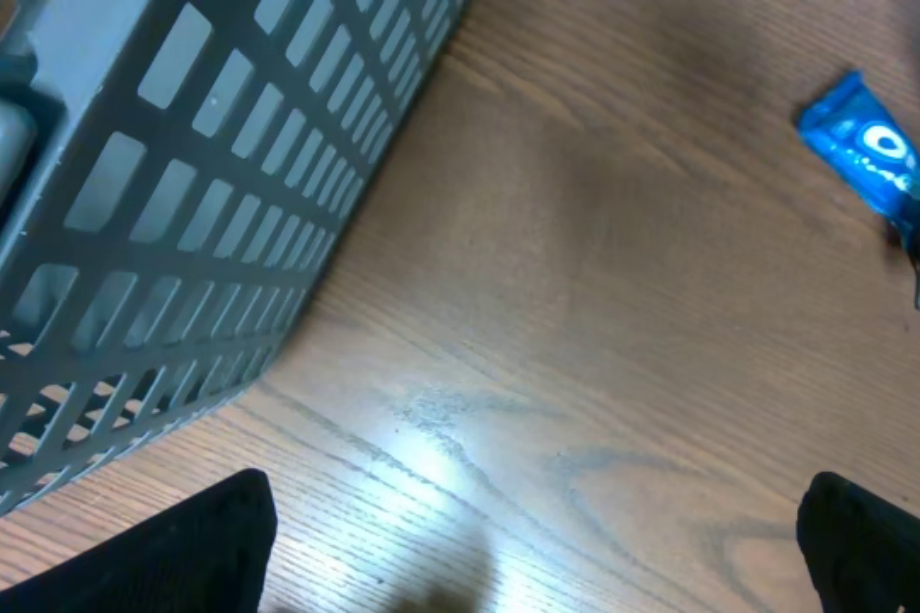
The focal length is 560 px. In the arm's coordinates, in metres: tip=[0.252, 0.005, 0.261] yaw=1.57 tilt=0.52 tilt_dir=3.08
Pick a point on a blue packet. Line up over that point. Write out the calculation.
Blue packet: at (849, 130)
Going straight down, the gripper lands at: (517, 386)
Offset right in the image ≈ 0.215 m
Offset up in the image ≈ 0.168 m
Image right, in the arm's axes = (cos(yaw), sin(yaw)) = (cos(1.57), sin(1.57)) = (0.001, 1.000)
Image up, in the arm's axes = (-sin(yaw), cos(yaw)) = (-1.000, 0.001)
Move = offset right × image right + offset up × image up = 0.215 × (0.001, 1.000) + 0.168 × (-1.000, 0.001) = (-0.168, 0.215) m
Target = tip + move = (0.252, 0.005) + (-0.168, 0.215) = (0.084, 0.220) m
Length of the move = √((-0.168)² + 0.215²) = 0.273 m
Lined up already (within 0.02 m)? 0.273 ≥ 0.02, so no
